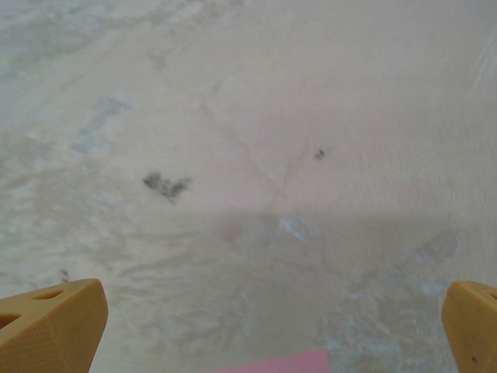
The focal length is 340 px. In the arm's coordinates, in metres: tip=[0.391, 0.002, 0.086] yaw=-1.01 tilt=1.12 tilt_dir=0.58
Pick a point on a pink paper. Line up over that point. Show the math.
Pink paper: pixel (308, 366)
Where the gripper would land: (283, 347)
Error right in the image ≈ 0.011 m
Error up in the image ≈ -0.008 m
Image right, in the arm's axes = (cos(yaw), sin(yaw)) = (cos(-1.01), sin(-1.01)) = (0.532, -0.847)
Image up, in the arm's axes = (-sin(yaw), cos(yaw)) = (0.847, 0.532)
Move = error right * image right + error up * image up = 0.011 * (0.532, -0.847) + (-0.008) * (0.847, 0.532) = (-0.001, -0.014) m
Target = tip + move = (0.391, 0.002) + (-0.001, -0.014) = (0.390, -0.012) m
Distance to move = sqrt((-0.001)^2 + (-0.014)^2) = 0.014 m
Lined up before moving (within 0.02 m)? 0.014 < 0.02, so yes
